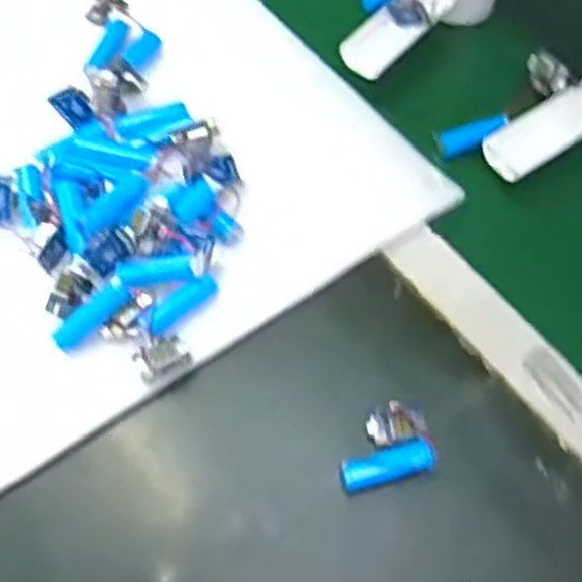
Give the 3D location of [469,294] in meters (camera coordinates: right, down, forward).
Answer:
(0.110, 0.003, 0.456)

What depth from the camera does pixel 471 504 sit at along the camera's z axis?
384 millimetres

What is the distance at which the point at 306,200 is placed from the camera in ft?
1.613

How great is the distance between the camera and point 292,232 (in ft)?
1.571

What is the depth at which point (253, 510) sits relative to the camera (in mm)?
406

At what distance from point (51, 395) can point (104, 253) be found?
37.3 cm

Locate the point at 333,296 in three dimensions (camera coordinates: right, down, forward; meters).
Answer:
(0.027, 0.004, 0.457)

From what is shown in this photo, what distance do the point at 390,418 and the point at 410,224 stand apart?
13.6cm

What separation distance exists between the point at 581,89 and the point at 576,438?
0.246 metres

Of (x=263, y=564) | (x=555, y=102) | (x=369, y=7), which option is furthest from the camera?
(x=369, y=7)

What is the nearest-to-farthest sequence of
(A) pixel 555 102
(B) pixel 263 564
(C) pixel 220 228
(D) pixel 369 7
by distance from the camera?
(B) pixel 263 564
(C) pixel 220 228
(A) pixel 555 102
(D) pixel 369 7

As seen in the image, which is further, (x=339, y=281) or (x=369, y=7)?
(x=369, y=7)

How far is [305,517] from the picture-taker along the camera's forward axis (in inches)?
15.77

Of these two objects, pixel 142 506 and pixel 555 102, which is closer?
pixel 142 506

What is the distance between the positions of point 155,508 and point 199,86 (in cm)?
29.4

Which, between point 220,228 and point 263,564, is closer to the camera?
point 263,564

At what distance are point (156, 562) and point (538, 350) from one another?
0.249m

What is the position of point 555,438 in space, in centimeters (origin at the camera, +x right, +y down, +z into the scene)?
(14.6, 8.1, 40.0)

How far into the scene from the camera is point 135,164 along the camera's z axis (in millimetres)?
477

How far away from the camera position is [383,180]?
19.66 inches

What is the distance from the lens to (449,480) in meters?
0.391

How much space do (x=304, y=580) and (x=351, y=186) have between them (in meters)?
0.250

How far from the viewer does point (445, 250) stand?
18.52 inches
